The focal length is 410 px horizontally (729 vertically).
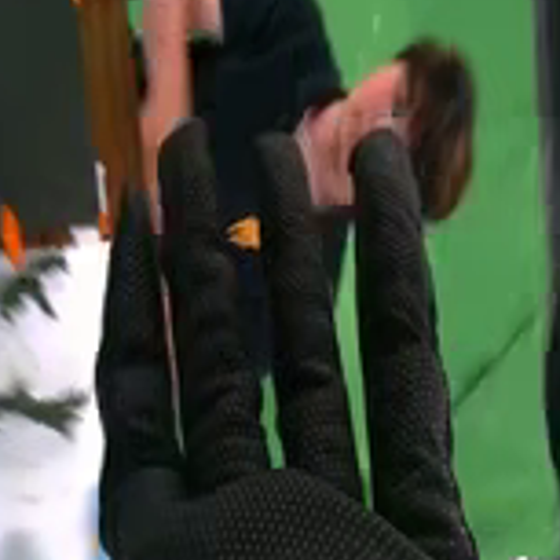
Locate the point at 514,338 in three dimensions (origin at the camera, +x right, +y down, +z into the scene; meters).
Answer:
(0.876, 0.124, 1.539)

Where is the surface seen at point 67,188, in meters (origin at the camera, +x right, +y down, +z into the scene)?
(-0.163, -0.039, 0.316)

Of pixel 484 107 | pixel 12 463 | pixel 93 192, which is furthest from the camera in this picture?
pixel 484 107

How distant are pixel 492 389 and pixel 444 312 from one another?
25.0 cm

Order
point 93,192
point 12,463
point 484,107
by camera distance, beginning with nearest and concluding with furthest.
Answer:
point 12,463 < point 93,192 < point 484,107

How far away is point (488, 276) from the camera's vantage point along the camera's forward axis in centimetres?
151.8

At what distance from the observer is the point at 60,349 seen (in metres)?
0.284

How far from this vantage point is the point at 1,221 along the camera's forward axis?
9.42 inches

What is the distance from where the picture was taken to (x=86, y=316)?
32.0 cm

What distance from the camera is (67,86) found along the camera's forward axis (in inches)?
13.05

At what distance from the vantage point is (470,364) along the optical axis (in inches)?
61.31

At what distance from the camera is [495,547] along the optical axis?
1613 millimetres

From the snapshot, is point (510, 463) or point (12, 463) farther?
point (510, 463)

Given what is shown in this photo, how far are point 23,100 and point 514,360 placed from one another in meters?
1.662

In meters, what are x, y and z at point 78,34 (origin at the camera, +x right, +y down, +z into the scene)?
(-0.177, -0.121, 0.363)

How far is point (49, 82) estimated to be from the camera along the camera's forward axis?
306mm

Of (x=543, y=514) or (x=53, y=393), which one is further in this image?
(x=543, y=514)

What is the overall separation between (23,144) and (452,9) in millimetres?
1360

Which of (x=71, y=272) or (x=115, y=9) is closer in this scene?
(x=71, y=272)

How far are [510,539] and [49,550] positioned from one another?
179.3 cm

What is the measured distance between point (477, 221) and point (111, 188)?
1393 millimetres

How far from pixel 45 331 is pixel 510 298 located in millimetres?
1620

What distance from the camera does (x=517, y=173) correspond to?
1.461m
